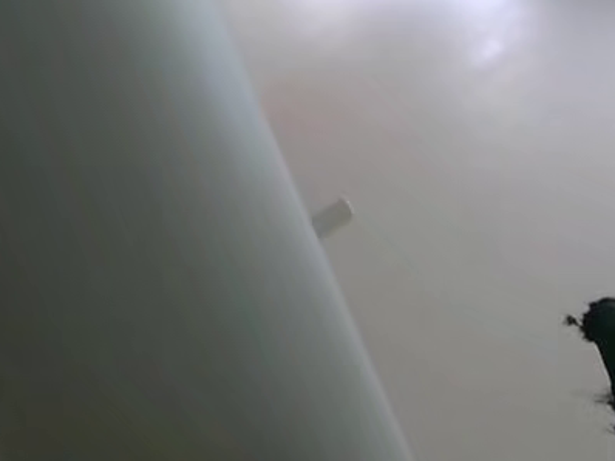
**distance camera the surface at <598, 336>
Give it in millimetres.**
About 97 millimetres

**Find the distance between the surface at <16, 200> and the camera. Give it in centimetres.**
About 5.3 centimetres

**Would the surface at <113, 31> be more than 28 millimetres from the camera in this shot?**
Yes

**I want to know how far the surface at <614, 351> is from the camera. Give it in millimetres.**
About 92 millimetres

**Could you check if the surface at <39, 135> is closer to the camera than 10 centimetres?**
Yes

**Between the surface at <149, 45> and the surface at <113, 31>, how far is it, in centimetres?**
About 0.3 centimetres

